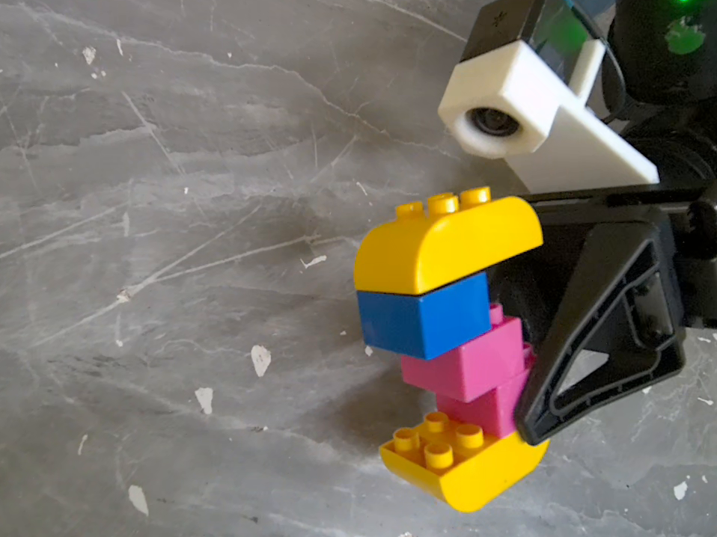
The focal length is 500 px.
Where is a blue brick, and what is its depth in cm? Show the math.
Location: (421, 319)
Opposite edges: (362, 330), (490, 310)
Size in the image = sqrt((490 - 362)**2 + (330 - 310)**2) = 130 px
Real size ~ 4.3 cm
Depth = focal length * real size / size in the image = 500 * 4.3 / 130 = 16.5 cm
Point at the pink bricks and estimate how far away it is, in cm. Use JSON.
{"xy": [462, 371], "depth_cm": 16.9}
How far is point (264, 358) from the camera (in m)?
0.224
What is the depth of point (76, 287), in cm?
20.9
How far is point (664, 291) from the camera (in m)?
0.187
